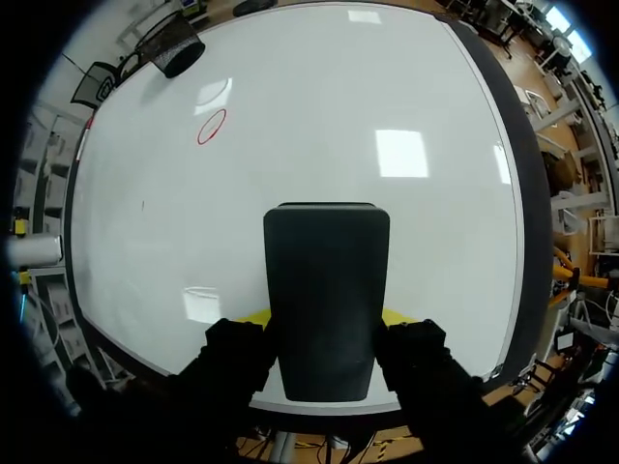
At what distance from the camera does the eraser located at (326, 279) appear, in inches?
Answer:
About 3.1 in
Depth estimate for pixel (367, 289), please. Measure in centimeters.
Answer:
About 8.1 cm
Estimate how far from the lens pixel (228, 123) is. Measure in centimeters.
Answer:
About 17.2 cm
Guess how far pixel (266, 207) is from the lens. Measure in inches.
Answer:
About 6.6 in
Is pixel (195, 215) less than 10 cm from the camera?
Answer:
No
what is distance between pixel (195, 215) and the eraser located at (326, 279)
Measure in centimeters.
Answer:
About 15.9 cm
